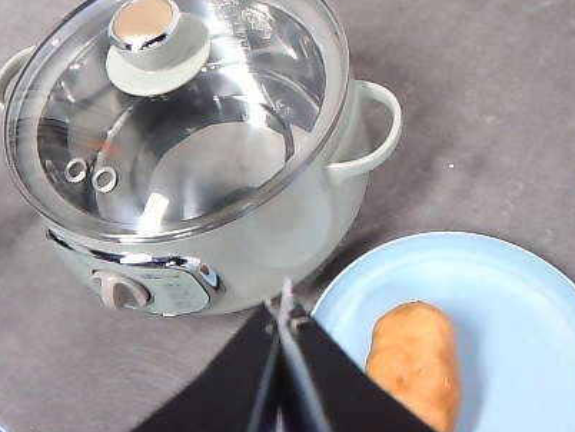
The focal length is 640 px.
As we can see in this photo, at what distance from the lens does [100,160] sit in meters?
0.494

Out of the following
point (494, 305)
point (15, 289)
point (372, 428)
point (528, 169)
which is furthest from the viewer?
point (15, 289)

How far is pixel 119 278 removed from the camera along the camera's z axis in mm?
407

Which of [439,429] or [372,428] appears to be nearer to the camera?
[372,428]

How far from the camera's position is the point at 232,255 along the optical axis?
0.404 meters

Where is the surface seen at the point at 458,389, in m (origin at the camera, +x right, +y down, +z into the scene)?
(0.103, 0.104, 0.394)

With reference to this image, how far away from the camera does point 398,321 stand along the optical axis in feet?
1.340

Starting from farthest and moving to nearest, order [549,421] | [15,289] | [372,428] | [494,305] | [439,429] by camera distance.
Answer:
[15,289], [494,305], [549,421], [439,429], [372,428]

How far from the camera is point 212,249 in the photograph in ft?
1.290

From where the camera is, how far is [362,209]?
51.4 cm

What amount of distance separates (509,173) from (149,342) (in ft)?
1.009

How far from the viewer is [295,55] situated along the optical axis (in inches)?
18.84

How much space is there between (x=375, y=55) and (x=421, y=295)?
242 millimetres

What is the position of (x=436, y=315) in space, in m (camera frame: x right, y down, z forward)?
(0.093, 0.062, 0.405)

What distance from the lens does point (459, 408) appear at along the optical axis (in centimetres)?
42.4

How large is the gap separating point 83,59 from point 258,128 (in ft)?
0.493

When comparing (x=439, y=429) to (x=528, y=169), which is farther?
(x=528, y=169)

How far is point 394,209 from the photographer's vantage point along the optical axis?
50.9 centimetres

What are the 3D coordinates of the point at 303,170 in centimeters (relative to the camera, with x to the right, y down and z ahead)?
(1.0, -2.7, 38.9)

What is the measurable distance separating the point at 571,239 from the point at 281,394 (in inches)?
16.12

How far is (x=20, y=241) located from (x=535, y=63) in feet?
1.544

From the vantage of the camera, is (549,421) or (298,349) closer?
(298,349)

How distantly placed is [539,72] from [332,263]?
24.3 cm
